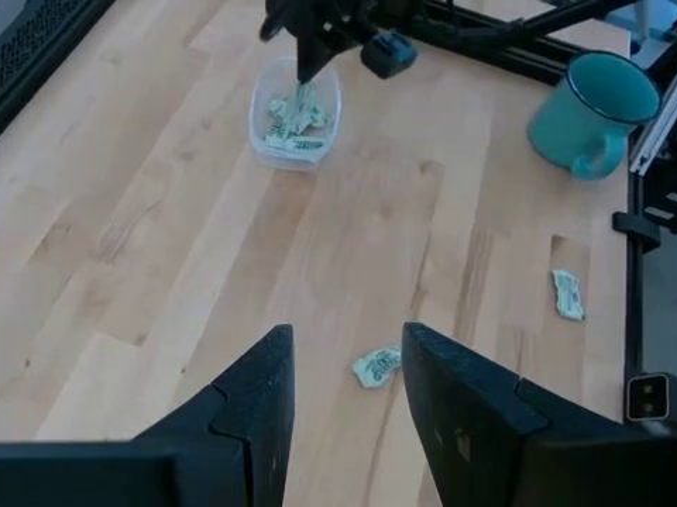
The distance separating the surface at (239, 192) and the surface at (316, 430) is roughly 26.0 cm.
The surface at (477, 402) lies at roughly 7.0 cm from the camera.
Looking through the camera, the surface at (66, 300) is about 41.0 cm away.
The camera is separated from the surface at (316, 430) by 40.4 cm.
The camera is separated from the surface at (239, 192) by 49.7 cm.
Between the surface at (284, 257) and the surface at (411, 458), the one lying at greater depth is the surface at (284, 257).
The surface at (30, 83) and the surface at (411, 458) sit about 56.9 cm from each other.
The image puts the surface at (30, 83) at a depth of 49.4 cm.
